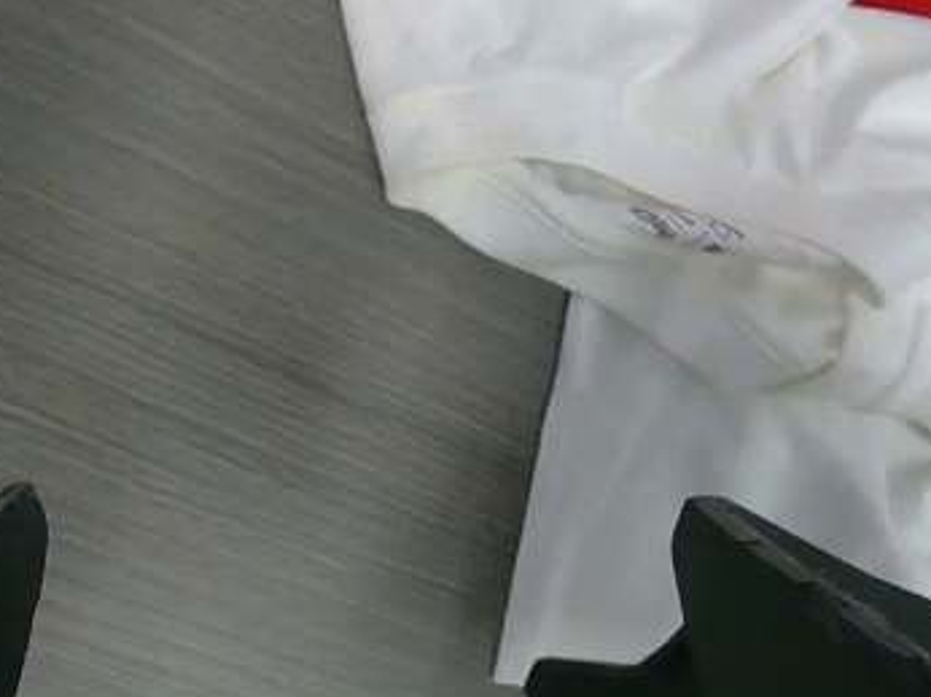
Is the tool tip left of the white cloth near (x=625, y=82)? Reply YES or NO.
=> YES.
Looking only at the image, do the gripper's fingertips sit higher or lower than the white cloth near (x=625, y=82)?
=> In the image, the gripper's fingertips appear lower than the white cloth near (x=625, y=82).
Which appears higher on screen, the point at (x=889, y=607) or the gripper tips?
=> In the image, the gripper tips appear higher than the point at (x=889, y=607).
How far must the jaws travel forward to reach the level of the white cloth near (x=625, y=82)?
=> I'd say 8.1 in.
